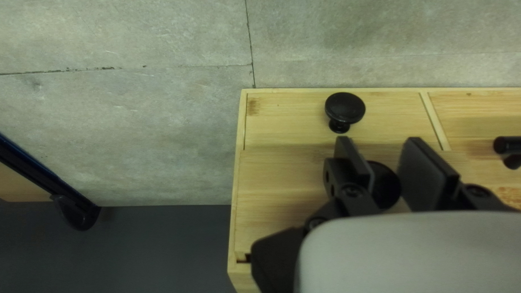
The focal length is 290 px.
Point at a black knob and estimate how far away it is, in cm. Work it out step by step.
Position in the image: (344, 104)
Endpoints: (330, 95), (353, 123)
Size in the image = sqrt((353 - 330)**2 + (123 - 95)**2) = 36 px
Real size ~ 3.0 cm
Distance = focal length * real size / size in the image = 290 * 3.0 / 36 = 24.2 cm
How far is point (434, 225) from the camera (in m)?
0.078
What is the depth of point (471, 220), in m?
0.080
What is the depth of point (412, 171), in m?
0.144
